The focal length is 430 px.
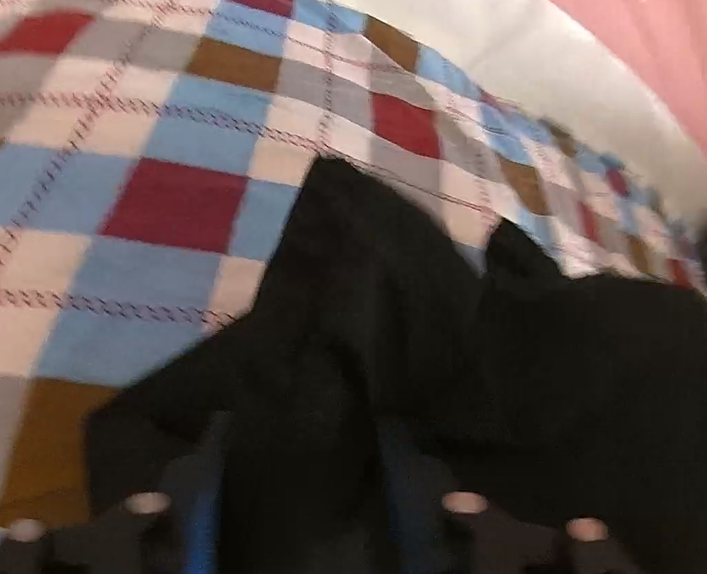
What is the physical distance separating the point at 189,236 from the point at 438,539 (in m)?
0.188

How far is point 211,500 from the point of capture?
7.9 centimetres

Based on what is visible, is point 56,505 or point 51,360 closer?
point 56,505

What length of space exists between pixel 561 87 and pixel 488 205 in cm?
32.2

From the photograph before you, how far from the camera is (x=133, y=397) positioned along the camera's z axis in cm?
15.2

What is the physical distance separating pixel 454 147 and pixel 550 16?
0.909ft

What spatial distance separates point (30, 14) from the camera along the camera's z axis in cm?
21.0

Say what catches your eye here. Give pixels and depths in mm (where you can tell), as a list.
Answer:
- black garment [549, 360]
- checked bedspread [33, 183]: 173 mm

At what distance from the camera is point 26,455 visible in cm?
11.8

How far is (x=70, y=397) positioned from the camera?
0.141 m

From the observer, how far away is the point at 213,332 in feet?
0.627

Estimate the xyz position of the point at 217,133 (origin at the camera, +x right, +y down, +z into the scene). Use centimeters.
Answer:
(-8.4, -9.9, 24.8)

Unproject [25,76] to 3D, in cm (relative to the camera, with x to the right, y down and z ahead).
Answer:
(-20.6, -14.4, 18.9)

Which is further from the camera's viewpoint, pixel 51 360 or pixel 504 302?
pixel 504 302

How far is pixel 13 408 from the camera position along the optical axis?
0.124 m

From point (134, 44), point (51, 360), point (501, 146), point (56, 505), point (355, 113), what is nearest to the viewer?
point (56, 505)

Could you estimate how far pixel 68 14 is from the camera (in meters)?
0.226

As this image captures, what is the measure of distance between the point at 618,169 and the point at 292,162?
0.621 meters
